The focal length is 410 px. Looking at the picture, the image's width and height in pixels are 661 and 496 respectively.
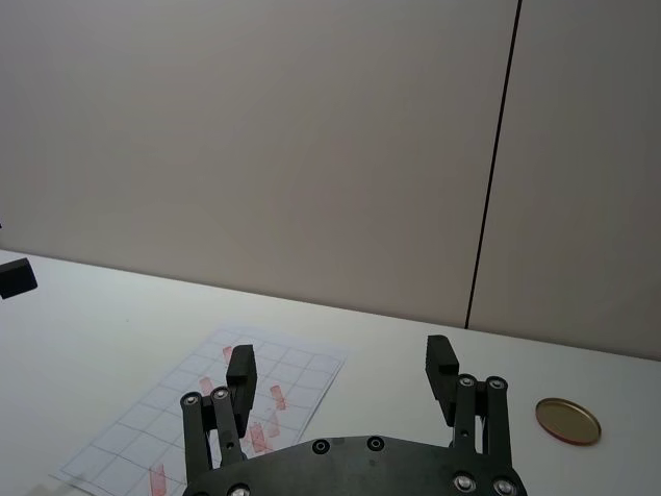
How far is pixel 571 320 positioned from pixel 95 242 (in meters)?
0.829

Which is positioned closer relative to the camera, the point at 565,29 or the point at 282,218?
the point at 565,29

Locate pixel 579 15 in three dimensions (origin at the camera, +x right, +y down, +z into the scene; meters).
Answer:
(0.276, -0.258, 0.450)

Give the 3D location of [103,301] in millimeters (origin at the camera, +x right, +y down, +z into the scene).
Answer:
(-378, 89, 678)

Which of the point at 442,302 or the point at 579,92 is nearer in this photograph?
the point at 579,92

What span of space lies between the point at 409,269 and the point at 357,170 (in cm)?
16.9

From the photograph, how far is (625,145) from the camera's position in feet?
1.581

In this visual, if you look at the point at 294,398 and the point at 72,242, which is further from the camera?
the point at 72,242

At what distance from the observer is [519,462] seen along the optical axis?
1.371ft

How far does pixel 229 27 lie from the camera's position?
0.565 m

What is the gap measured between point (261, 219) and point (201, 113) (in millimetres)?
186

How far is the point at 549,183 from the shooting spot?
524 millimetres

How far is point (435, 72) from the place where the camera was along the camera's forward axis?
0.515m

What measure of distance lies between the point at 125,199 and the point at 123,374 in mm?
338

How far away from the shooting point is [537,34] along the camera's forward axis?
0.469 metres

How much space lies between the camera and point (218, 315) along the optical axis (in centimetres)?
64.4

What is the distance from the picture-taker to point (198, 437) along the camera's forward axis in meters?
0.130

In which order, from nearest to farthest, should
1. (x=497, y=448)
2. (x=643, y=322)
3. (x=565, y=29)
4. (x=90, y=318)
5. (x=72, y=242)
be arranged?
(x=497, y=448)
(x=565, y=29)
(x=643, y=322)
(x=90, y=318)
(x=72, y=242)

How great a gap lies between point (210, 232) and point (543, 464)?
1.861ft

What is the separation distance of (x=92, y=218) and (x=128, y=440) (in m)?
0.482

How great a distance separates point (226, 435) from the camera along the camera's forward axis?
13.0cm

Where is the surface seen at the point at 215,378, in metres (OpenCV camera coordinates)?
(-0.145, 0.165, 0.516)

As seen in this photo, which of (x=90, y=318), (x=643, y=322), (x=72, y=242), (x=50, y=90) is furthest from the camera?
(x=72, y=242)
